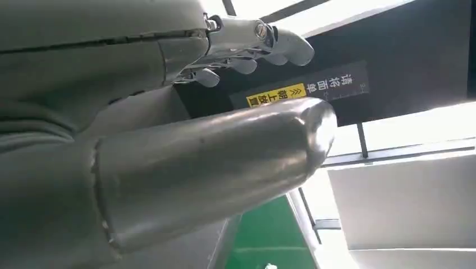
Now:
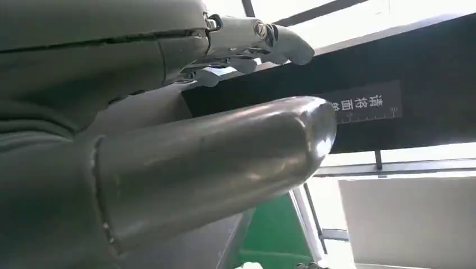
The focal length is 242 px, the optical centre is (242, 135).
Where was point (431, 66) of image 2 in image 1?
[389, 47]
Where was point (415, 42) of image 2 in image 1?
[374, 26]
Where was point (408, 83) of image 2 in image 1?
[372, 62]
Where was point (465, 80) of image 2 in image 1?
[416, 57]
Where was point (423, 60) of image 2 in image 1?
[382, 41]
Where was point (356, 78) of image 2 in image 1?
[328, 60]
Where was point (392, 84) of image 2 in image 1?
[359, 64]
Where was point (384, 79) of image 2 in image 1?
[352, 60]
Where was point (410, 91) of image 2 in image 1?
[374, 69]
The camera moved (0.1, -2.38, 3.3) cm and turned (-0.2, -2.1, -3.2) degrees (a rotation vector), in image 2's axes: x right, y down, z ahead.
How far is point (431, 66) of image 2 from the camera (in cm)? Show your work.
Same point in image 1: (389, 47)
Lens distortion: small
Without the rotation = (389, 47) rotated by (0.2, 2.1, 3.2) degrees = (406, 53)
Shift in x = 406 − 431 = -25 px
Pixels from centre = 406 − 242 = 164 px
Depth = (focal length × move right − pixels from centre × move ahead) ÷ shift = (242 × 0.1 − 164 × 3.3) ÷ (-25) = (24.2 − 541.2) ÷ (-25) = -517 ÷ (-25) = 20.7 cm
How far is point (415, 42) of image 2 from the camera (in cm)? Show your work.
Same point in image 1: (374, 26)
Lens distortion: small
Without the rotation = (374, 26) rotated by (0.2, 2.1, 3.2) degrees = (392, 31)
Shift in x = 392 − 415 = -23 px
Pixels from centre = 392 − 242 = 150 px
Depth = (focal length × move right − pixels from centre × move ahead) ÷ shift = (242 × 0.1 − 150 × 3.3) ÷ (-23) = (24.2 − 495) ÷ (-23) = -470.8 ÷ (-23) = 20.5 cm
